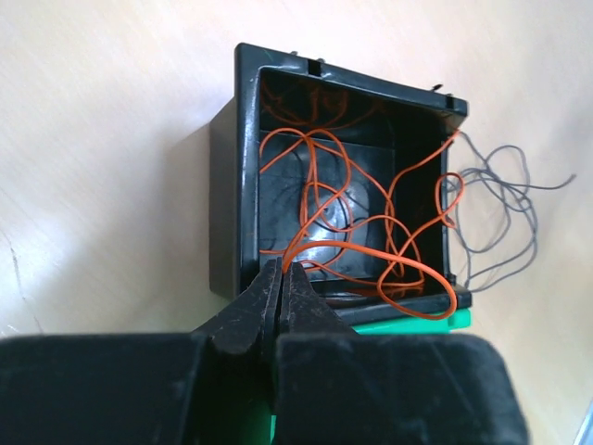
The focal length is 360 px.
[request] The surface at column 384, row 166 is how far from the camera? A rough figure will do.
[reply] 27 centimetres
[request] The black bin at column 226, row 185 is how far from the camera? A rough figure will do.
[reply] 18 centimetres
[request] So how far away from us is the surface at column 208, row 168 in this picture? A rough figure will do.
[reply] 21 centimetres
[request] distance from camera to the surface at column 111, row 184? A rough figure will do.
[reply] 19 centimetres
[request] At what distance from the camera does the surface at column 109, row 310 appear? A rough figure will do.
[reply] 19 centimetres
